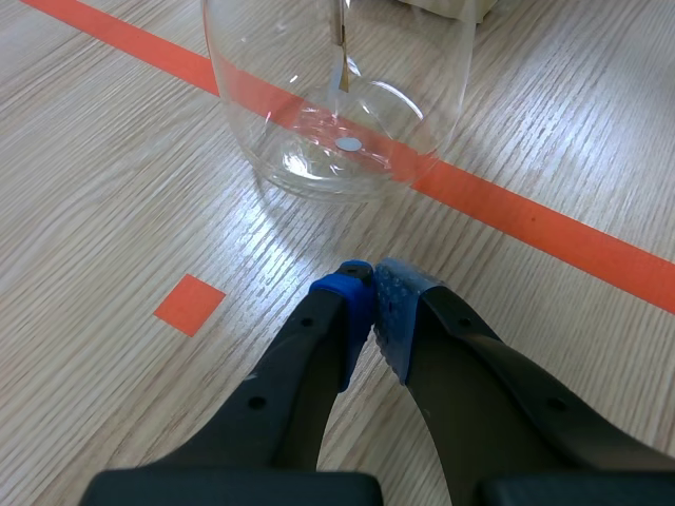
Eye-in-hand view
Seen from the camera, of point <570, 174> and point <136, 111> the further one is point <136, 111>.
The scene depth at point <160, 203> is 18 cm.
Point <284, 303> lies at roughly 15 cm from the camera.
From where the picture was taken, point <564, 256> is about 15 cm away.
Looking through the camera, point <151, 335> is about 15 cm away.
The range from the camera to point <351, 249> is 16 cm.
As the crow flies, point <351, 249> to point <151, 335> is 8 cm.
